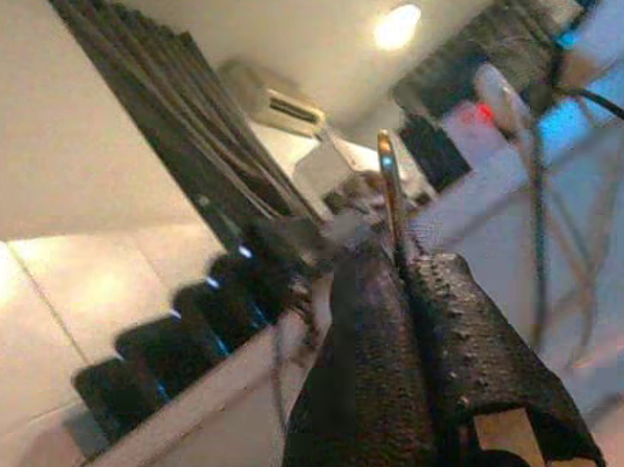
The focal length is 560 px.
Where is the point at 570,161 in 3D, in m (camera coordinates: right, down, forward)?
(0.220, -0.061, 0.453)

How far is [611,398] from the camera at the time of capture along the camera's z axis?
18.30 inches

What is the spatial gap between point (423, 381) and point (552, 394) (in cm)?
1.4

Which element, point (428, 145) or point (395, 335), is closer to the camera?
point (395, 335)

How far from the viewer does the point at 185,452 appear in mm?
654

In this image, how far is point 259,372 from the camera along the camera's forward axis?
590 millimetres

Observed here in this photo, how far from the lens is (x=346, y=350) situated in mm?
66

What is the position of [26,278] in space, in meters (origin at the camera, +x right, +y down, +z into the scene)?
(-0.454, 0.072, 0.921)

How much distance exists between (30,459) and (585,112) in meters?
0.758

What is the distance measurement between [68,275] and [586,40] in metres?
0.879

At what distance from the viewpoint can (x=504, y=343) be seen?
0.214 feet

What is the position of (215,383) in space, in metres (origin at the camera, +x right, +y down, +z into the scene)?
(-0.104, 0.164, 0.612)

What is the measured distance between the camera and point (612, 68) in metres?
0.426

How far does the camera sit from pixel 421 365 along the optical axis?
66 mm

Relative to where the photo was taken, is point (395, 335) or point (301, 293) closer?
point (395, 335)

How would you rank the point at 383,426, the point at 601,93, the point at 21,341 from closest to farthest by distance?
the point at 383,426 < the point at 601,93 < the point at 21,341

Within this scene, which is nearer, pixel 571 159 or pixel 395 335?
pixel 395 335

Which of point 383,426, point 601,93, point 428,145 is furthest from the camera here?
point 428,145

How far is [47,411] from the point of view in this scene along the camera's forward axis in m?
0.790

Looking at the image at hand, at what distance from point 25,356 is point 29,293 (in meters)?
0.117

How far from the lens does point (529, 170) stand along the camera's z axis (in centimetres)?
46.4

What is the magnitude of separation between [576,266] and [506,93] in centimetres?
16.9

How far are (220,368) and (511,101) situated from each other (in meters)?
0.407
